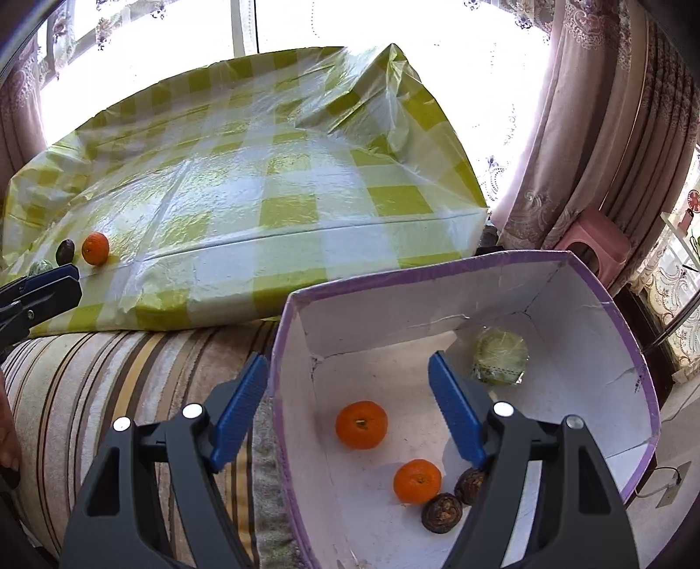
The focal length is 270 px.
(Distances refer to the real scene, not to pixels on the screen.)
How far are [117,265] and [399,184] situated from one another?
332mm

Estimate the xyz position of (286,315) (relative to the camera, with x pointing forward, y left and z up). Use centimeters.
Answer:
(17.2, 4.0, -1.8)

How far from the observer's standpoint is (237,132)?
431mm

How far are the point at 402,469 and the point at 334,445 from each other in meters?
0.066

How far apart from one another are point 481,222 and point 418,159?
0.115m

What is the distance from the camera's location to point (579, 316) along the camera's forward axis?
223 mm

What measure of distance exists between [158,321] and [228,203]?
151 mm

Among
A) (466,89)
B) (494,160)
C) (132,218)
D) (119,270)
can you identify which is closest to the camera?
(119,270)

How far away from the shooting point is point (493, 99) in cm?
64.8

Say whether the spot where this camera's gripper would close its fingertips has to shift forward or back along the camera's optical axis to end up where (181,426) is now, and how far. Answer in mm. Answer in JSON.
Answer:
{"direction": "back", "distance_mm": 68}

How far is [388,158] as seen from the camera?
326 millimetres

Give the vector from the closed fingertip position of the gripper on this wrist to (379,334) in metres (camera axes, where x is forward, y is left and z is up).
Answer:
(0.132, -0.028, -0.009)

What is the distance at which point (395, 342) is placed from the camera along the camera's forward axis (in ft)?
0.932

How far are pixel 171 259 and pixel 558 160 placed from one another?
107.6cm

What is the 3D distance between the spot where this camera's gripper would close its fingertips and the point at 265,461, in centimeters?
8.9

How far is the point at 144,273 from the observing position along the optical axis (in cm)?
20.5

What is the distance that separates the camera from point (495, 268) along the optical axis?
8.73 inches

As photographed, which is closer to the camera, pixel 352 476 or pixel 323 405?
pixel 352 476

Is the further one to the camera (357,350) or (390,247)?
(357,350)

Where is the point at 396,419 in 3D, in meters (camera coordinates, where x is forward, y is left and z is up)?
(0.235, -0.045, -0.125)

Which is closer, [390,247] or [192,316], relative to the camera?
[192,316]

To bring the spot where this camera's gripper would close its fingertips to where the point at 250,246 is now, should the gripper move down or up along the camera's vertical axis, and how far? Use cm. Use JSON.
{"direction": "up", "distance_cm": 7.3}

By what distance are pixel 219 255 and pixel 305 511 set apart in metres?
0.206

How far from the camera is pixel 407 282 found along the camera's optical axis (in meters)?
0.204

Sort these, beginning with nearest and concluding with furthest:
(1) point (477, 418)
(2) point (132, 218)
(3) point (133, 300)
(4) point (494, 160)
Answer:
1. (1) point (477, 418)
2. (3) point (133, 300)
3. (2) point (132, 218)
4. (4) point (494, 160)

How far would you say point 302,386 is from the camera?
0.205m

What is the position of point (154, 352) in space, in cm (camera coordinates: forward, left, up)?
(16.4, 15.0, -4.9)
